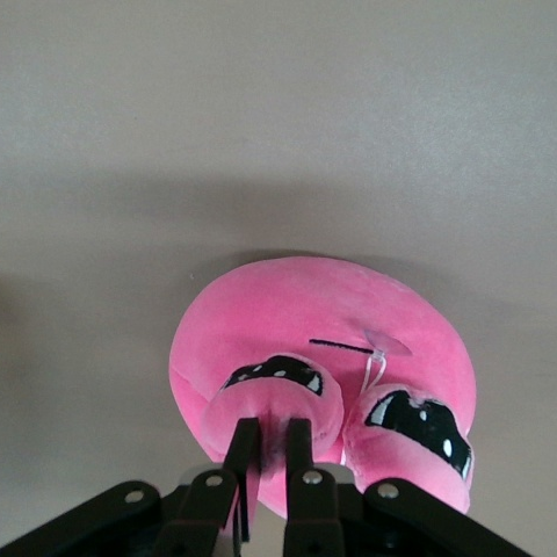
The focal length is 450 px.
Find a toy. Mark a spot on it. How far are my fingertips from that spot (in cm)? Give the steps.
Where the fingertips would meet: at (272, 443), depth ≈ 16.4 cm
Toy: at (324, 341), depth ≈ 23.2 cm
Ahead = object depth − fingertip depth = 23.2 − 16.4 = 6.8 cm
Right of the fingertips ≈ 2.2 cm
Down from the fingertips ≈ -2.8 cm
Straight-line distance = √(ahead² + right² + down²) = √(6.8² + 2.2² + (-2.8)²) = 7.7 cm
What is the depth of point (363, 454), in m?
0.181
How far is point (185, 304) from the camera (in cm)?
34.9
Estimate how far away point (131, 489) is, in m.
0.111
